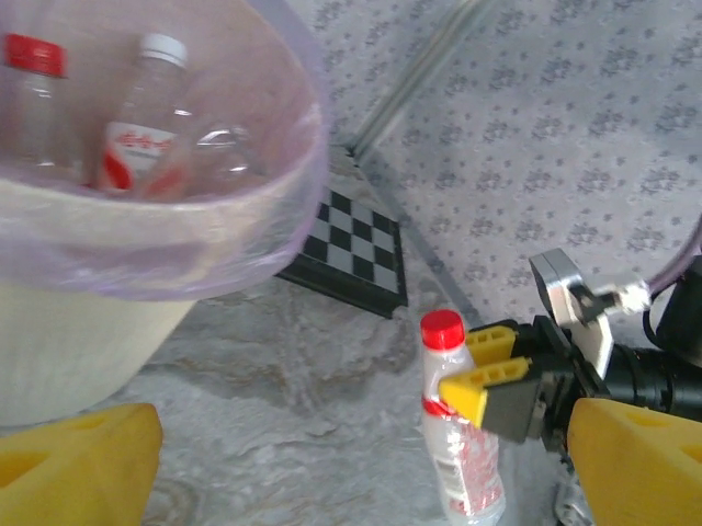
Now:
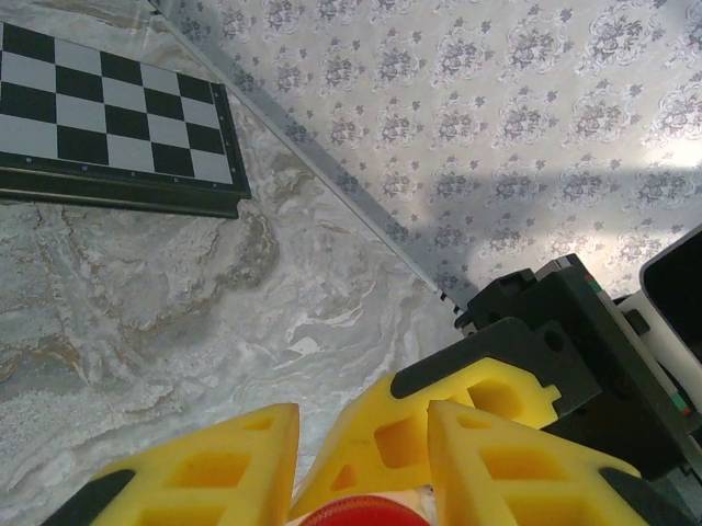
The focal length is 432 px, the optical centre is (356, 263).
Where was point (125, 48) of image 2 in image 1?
[339, 188]
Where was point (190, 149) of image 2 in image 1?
[373, 263]
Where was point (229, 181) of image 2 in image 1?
[395, 291]
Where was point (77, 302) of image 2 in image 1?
[289, 348]
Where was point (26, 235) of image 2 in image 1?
[269, 297]
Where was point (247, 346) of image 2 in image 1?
[386, 415]
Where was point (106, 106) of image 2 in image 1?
[331, 226]
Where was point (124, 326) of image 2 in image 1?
[313, 373]
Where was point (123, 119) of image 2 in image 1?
[338, 236]
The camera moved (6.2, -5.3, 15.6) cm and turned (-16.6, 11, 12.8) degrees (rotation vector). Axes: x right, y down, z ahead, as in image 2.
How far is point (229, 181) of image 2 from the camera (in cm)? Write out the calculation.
Match in image 1: (395, 291)
Lens distortion: small
Without the rotation = (395, 291) rotated by (16.6, -11, -12.8) degrees = (303, 165)
Parallax in x = 303 - 229 = 74 px
Pixels from centre = 303 - 356 = -53 px
Depth = (focal length * move right - pixels from centre * move ahead) / parallax = (432 * 6.2 - (-53) * 15.6) / 74 = (2678.4 - (-826.8)) / 74 = 3505.2 / 74 = 47.4 cm
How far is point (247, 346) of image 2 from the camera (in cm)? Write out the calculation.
Match in image 1: (386, 415)
Lens distortion: small
Without the rotation = (386, 415) rotated by (16.6, -11, -12.8) degrees = (321, 284)
Parallax in x = 321 - 247 = 74 px
Pixels from centre = 321 - 356 = -35 px
Depth = (focal length * move right - pixels from centre * move ahead) / parallax = (432 * 6.2 - (-35) * 15.6) / 74 = (2678.4 - (-546)) / 74 = 3224.4 / 74 = 43.6 cm
